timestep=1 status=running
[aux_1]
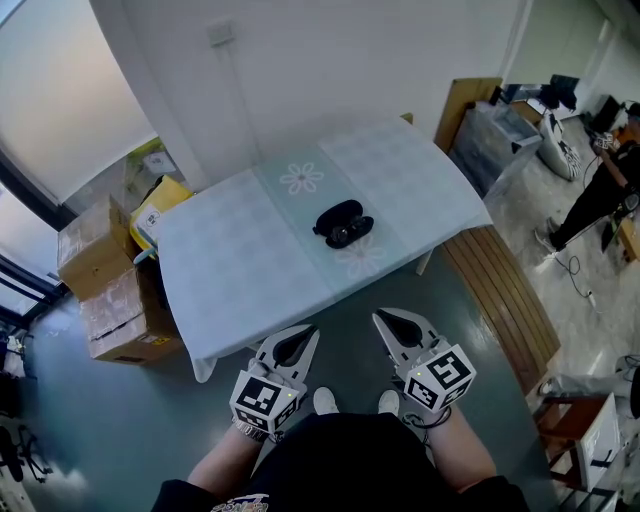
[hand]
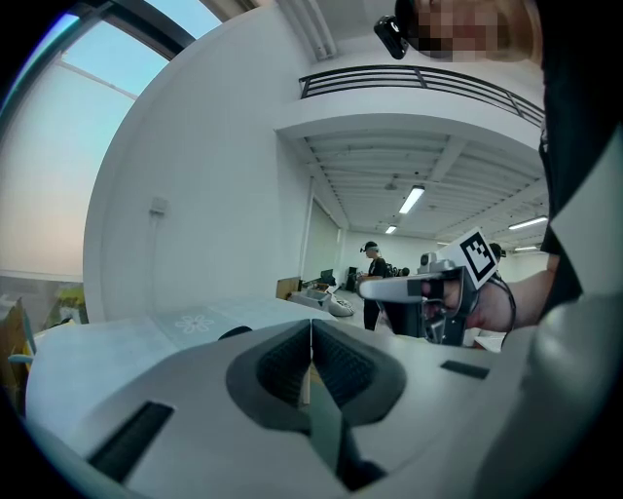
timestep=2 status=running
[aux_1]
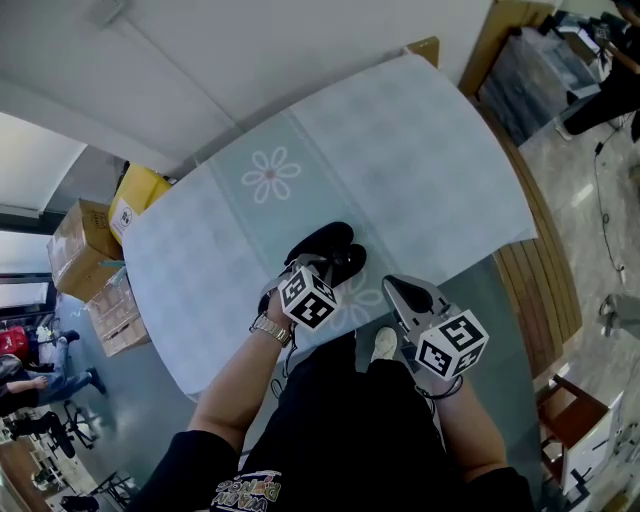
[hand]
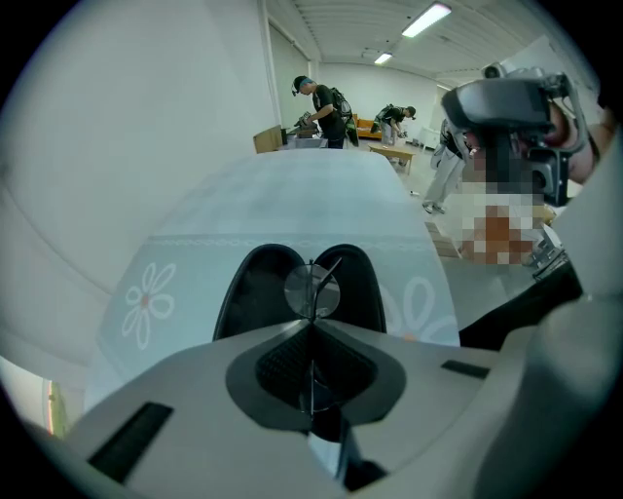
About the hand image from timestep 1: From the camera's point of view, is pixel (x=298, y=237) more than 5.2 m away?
No
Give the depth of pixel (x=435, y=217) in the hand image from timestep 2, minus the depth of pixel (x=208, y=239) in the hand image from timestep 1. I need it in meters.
0.54 m
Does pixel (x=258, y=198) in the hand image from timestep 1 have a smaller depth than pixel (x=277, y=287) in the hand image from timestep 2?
No
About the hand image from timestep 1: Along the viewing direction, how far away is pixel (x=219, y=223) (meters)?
0.94 m
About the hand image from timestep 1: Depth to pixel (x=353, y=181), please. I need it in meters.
2.61 m
